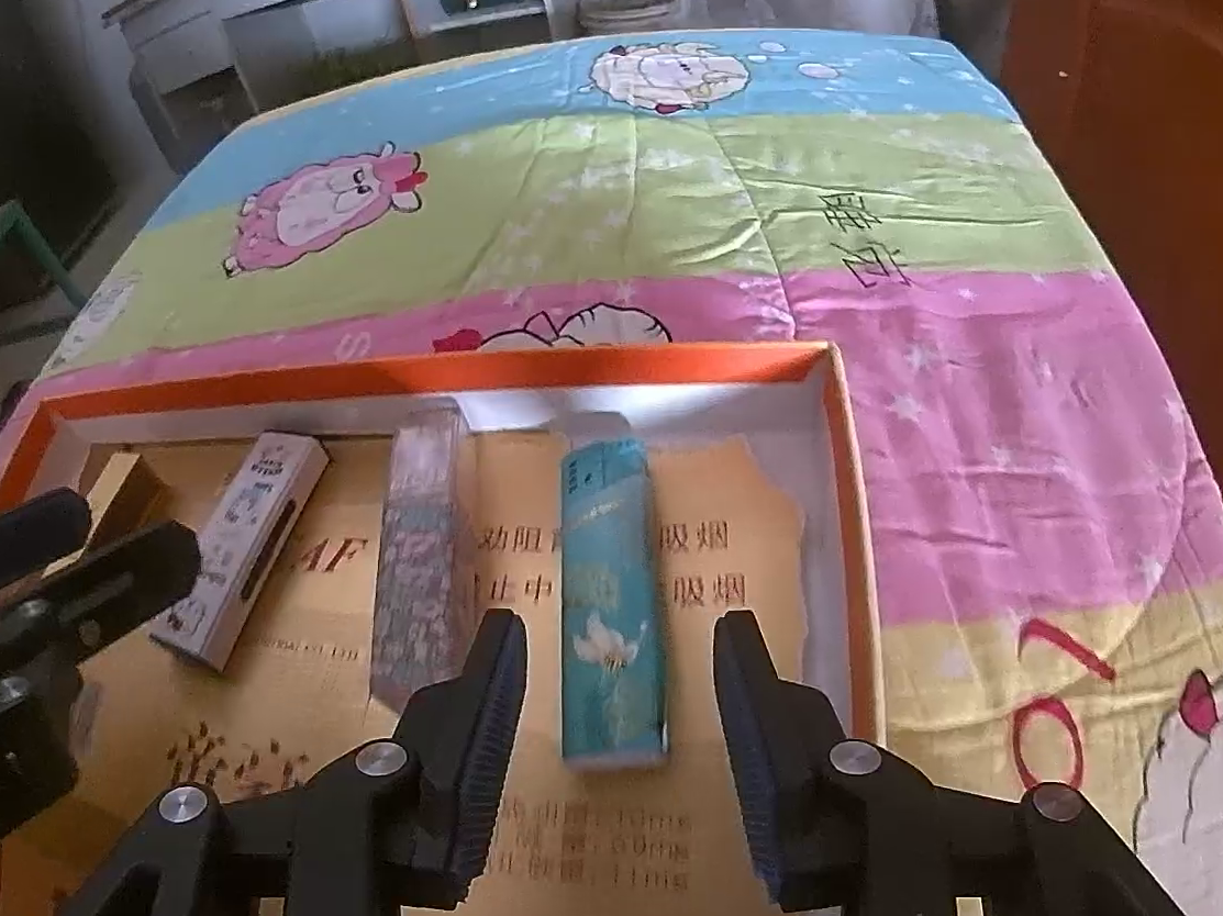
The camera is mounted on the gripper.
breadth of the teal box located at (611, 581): 2.3 cm
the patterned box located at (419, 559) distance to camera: 15.1 cm
